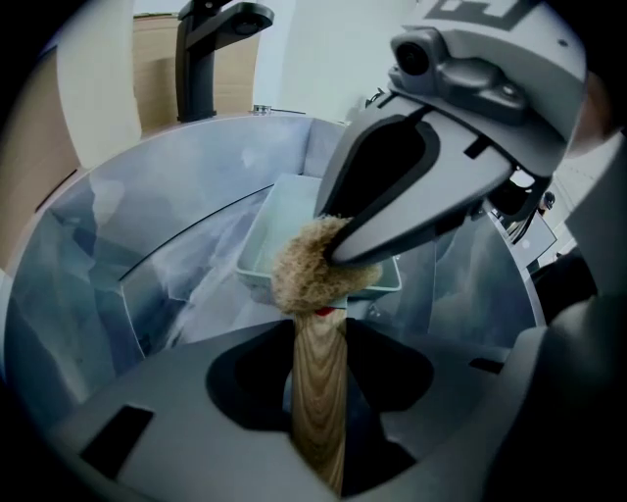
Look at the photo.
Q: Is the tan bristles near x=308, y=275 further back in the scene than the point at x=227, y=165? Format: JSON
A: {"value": false}
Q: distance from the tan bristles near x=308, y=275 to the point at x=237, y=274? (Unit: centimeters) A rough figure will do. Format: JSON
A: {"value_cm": 8}
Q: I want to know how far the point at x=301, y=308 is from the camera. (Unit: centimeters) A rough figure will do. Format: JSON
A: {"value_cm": 9}
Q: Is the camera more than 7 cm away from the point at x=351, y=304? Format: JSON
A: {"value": true}
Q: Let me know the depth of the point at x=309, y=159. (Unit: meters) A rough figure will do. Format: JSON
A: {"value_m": 0.31}
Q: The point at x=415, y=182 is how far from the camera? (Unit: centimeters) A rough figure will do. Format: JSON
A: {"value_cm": 7}
